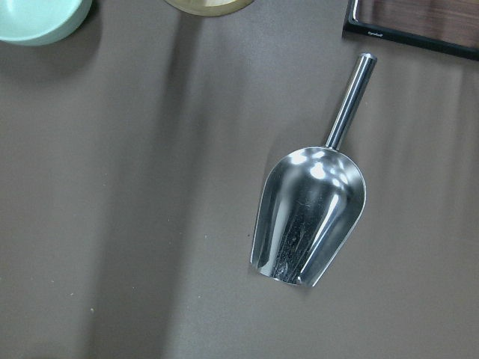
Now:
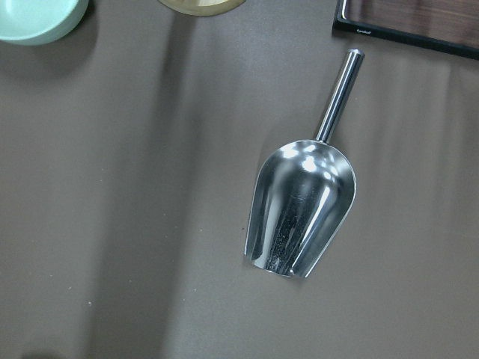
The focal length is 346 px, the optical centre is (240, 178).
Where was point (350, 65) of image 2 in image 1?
[362, 69]
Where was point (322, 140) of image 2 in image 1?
[331, 147]
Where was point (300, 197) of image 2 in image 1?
[308, 204]
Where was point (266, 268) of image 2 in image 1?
[272, 275]
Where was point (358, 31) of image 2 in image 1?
[369, 33]
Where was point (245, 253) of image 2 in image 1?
[251, 261]
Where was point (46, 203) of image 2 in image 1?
[48, 208]
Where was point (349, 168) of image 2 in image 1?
[359, 176]
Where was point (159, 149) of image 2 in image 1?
[164, 153]
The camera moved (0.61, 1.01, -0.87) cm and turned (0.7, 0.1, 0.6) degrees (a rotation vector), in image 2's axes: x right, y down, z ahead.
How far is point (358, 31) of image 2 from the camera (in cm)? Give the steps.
Match in image 1: (369, 33)
Lens distortion: small
With the camera's turn undone = (369, 33) rotated by (-0.7, -0.1, -0.6) degrees = (366, 37)
Disparity in x = 366 − 358 = 8 px, too small to triangulate
Depth ≈ 38.5 cm
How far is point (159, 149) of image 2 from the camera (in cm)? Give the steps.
Match in image 1: (164, 153)
Lens distortion: small
With the camera's turn undone = (164, 153) rotated by (-0.7, -0.1, -0.6) degrees = (163, 158)
Disparity in y = 158 − 149 = 9 px, too small to triangulate
Depth ≈ 38.0 cm
